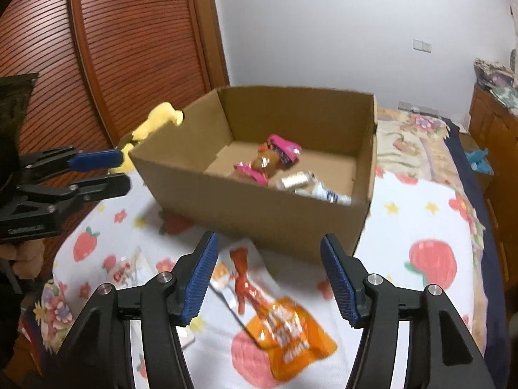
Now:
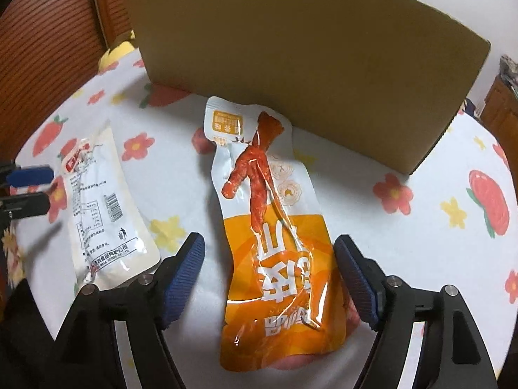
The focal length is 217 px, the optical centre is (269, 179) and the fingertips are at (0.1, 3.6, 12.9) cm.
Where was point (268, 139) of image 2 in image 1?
[244, 266]
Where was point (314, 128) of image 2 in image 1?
[275, 250]
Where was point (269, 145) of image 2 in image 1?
[246, 269]
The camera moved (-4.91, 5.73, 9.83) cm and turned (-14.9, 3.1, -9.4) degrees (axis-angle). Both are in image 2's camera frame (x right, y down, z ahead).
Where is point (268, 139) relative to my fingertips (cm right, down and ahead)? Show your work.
Match in image 1: (244, 266)
Lens distortion: too large to triangulate
Depth ≈ 14.6 cm
Right of the camera = (x − centre x) × depth ÷ focal length = (268 − 269) × 14.6 ÷ 217 = -0.1 cm
Down from the camera = (y − centre y) × depth ÷ focal length = (139 − 179) × 14.6 ÷ 217 = -2.7 cm
From the fingertips = (right, down, depth) − fingertips = (-0.1, -2.7, 14.6) − (0.1, 3.6, 12.9) = (-0.2, -6.3, 1.7) cm
Would closing now pinch that exact spot? no
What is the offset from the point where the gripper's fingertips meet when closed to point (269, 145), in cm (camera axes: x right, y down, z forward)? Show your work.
Match in image 1: (246, 269)
Lens distortion: too large to triangulate
Depth ≈ 14.4 cm
Right of the camera = (x − centre x) × depth ÷ focal length = (269 − 269) × 14.4 ÷ 217 = 0.0 cm
Down from the camera = (y − centre y) × depth ÷ focal length = (145 − 179) × 14.4 ÷ 217 = -2.3 cm
From the fingertips = (right, down, depth) − fingertips = (0.0, -2.3, 14.4) − (0.1, 3.6, 12.9) = (-0.1, -5.9, 1.5) cm
Would closing now pinch that exact spot? no
